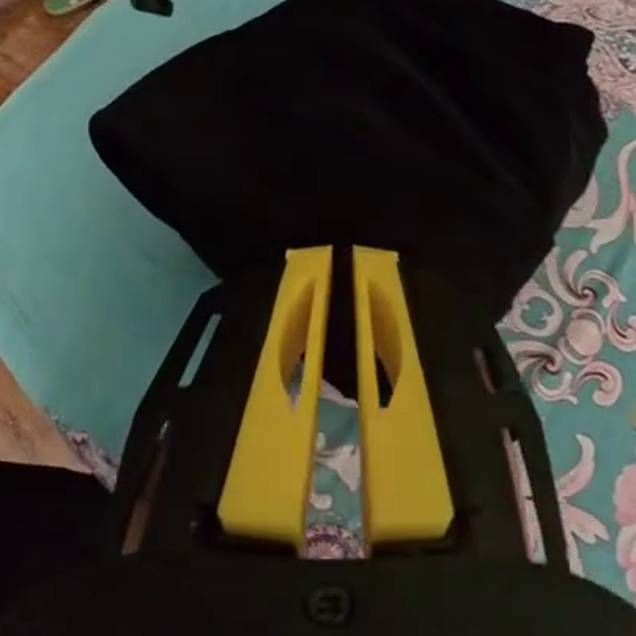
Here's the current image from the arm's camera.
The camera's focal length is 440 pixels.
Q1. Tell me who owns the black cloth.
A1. Can't tell from the photo.

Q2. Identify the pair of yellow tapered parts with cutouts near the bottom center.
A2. They are the fingers of the gripper.

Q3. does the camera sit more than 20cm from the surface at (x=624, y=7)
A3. Yes.

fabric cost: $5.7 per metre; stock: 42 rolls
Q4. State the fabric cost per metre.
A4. The fabric costs $5.7 per metre.

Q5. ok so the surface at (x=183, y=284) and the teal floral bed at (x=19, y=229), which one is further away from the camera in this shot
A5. The teal floral bed at (x=19, y=229).

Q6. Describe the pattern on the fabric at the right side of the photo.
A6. Pale pink floral scrolls on teal.

